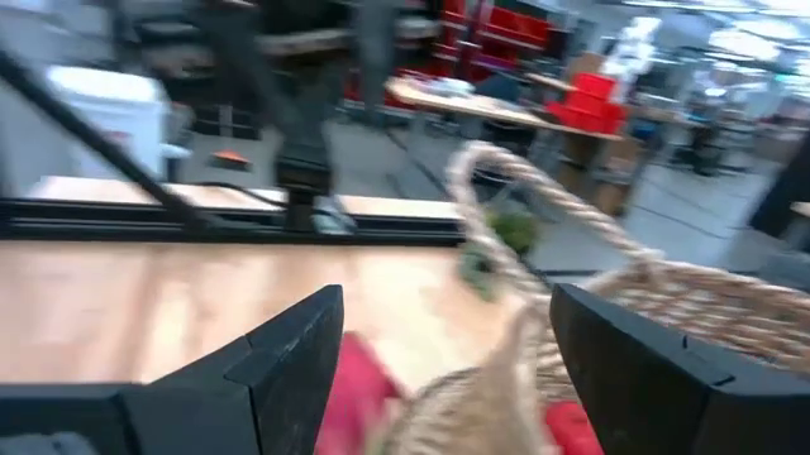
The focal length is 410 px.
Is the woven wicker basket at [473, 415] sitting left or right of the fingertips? right
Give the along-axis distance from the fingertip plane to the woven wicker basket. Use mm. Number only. 94
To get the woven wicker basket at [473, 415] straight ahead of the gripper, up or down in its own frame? down
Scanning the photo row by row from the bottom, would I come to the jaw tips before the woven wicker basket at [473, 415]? no
